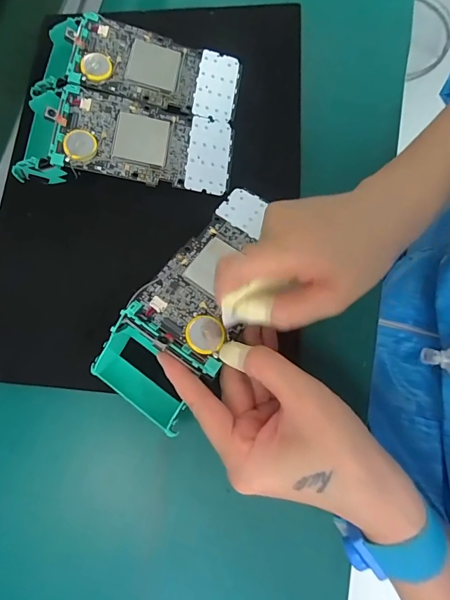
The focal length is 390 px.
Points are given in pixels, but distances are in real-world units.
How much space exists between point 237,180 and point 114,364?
16.8cm

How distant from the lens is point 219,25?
333 mm

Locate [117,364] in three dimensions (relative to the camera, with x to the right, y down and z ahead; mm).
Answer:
(-78, 44, 280)

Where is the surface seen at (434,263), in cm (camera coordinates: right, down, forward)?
(18.3, -3.6, 36.9)

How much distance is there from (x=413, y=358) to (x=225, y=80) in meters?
0.291

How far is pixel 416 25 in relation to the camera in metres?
1.263

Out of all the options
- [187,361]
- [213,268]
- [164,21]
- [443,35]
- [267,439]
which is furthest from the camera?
[443,35]

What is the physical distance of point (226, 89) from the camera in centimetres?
31.6

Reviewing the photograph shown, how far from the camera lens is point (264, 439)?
8.40 inches

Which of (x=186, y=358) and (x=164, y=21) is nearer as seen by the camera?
(x=186, y=358)

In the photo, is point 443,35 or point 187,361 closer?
point 187,361

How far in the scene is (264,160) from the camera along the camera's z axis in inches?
12.20

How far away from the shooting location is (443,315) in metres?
0.273

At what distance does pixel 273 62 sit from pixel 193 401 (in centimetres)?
29.0

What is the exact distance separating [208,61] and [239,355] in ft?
0.822

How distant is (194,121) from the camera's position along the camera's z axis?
303mm

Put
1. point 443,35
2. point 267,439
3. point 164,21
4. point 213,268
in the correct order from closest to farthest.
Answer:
point 267,439 < point 213,268 < point 164,21 < point 443,35

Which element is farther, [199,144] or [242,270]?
[199,144]

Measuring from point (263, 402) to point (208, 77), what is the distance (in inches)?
10.27

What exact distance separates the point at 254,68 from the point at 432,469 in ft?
1.158

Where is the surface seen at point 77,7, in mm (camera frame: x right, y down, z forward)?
(-166, -329, 388)

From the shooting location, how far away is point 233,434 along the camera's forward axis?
214 mm

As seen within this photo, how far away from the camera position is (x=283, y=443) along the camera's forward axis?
210 millimetres
